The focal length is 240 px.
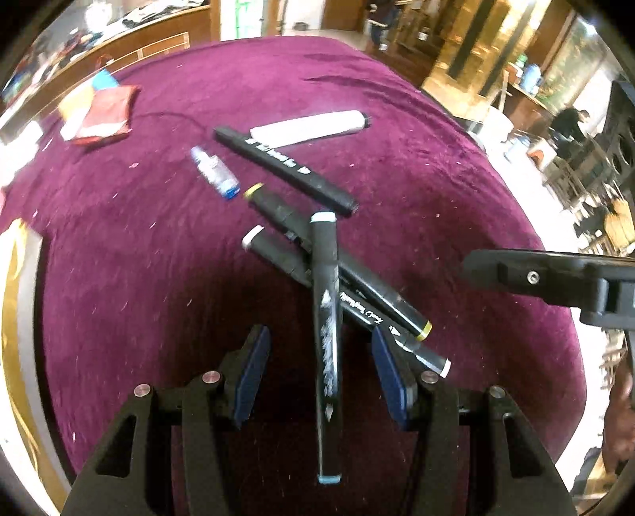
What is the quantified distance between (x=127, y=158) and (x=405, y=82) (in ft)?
1.447

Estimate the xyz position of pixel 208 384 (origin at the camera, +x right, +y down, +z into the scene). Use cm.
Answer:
(-3.7, 4.0, 7.0)

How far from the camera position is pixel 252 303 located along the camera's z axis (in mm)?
146

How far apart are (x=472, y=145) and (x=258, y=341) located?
353 mm

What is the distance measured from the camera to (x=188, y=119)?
0.211m

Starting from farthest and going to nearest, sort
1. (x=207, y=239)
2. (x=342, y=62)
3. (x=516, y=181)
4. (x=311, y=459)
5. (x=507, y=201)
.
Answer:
(x=516, y=181) > (x=342, y=62) > (x=507, y=201) > (x=207, y=239) > (x=311, y=459)

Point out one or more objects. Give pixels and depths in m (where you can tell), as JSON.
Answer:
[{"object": "red packet", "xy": [101, 119]}, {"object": "yellow-capped marker", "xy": [381, 296], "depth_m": 0.144}, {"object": "purple cloth", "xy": [437, 191], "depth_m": 0.211}, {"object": "white-capped marker", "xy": [274, 254], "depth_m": 0.150}, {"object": "small clear bottle", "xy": [216, 173]}, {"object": "blue-capped marker", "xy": [326, 337], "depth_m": 0.115}]

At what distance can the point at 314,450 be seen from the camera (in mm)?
115

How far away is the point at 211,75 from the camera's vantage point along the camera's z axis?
0.263 metres

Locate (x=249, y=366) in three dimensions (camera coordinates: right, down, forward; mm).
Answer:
(-26, 37, 84)

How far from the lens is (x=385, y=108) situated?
0.869ft

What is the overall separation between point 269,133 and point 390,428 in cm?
26.1

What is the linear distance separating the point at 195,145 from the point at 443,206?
0.247 meters

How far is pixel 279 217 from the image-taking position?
0.157m

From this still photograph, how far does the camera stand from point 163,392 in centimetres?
6.7

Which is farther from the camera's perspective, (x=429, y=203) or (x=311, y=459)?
(x=429, y=203)

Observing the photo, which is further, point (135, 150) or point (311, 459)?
point (135, 150)

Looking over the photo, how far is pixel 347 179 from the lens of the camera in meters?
0.199
